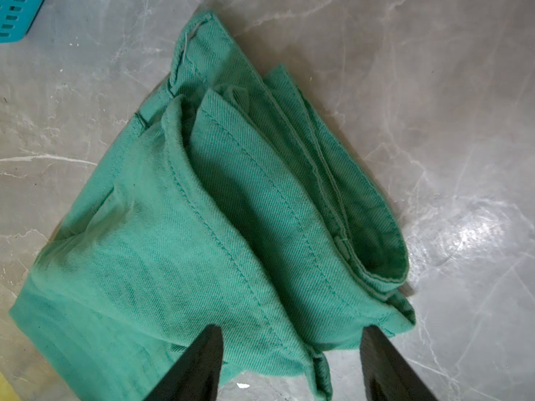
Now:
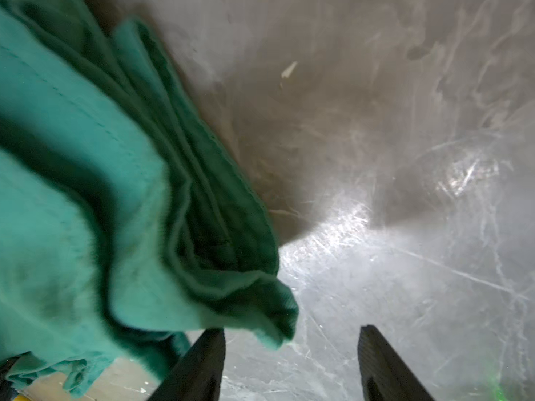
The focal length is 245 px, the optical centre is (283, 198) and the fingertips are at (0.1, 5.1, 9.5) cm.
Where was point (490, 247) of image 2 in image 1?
[427, 345]
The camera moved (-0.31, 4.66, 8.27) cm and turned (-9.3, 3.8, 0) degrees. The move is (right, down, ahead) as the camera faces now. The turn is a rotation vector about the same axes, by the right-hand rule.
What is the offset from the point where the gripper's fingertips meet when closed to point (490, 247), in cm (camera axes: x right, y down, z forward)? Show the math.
Same point in image 1: (427, 345)
Lens distortion: small
Corrected for the turn = (427, 345) rotated by (9.3, -3.8, 0) degrees = (396, 291)
Disparity in x = 396 - 490 = -94 px
Pixels from centre = 396 - 283 = 113 px
Depth = (focal length · move right - pixels from centre · move ahead) / disparity = (245 · (-0.31) - 113 · 8.27) / (-94) = (-75.95 - 934.51) / (-94) = -1010.46 / (-94) = 10.7 cm
Right of the camera = (x - centre x) · depth / focal length = (490 - 283) · 10.7 / 245 = 9.0 cm
Down from the camera = (y - centre y) · depth / focal length = (247 - 198) · 10.7 / 245 = 2.1 cm
From the fingertips = (right, down, depth) - fingertips = (9.0, 2.1, 10.7) - (0.1, 5.1, 9.5) = (8.9, -3.0, 1.2) cm
Between the fingers? no
